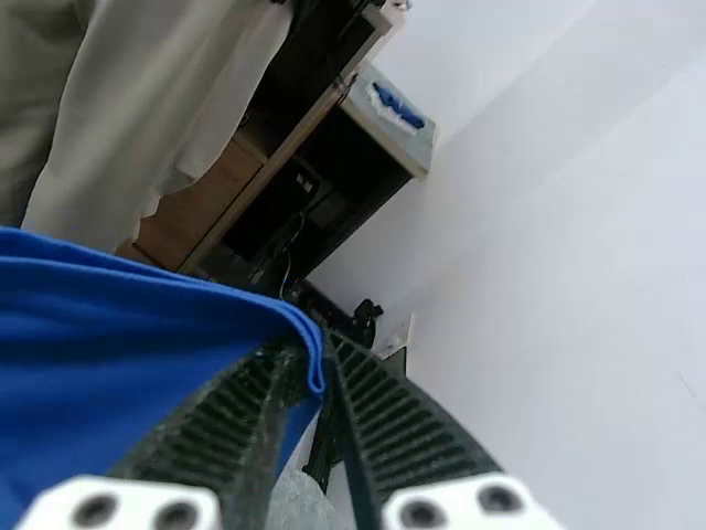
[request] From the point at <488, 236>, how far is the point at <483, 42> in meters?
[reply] about 0.590 metres
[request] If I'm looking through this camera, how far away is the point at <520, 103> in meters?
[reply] about 1.360 metres
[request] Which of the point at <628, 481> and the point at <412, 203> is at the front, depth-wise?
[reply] the point at <628, 481>
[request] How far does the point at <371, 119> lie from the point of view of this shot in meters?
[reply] about 1.185 metres
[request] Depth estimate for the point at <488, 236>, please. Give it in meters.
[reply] about 1.132 metres
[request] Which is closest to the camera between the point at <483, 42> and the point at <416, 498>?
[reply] the point at <416, 498>
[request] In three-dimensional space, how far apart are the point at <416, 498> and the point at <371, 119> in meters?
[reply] about 1.170 metres
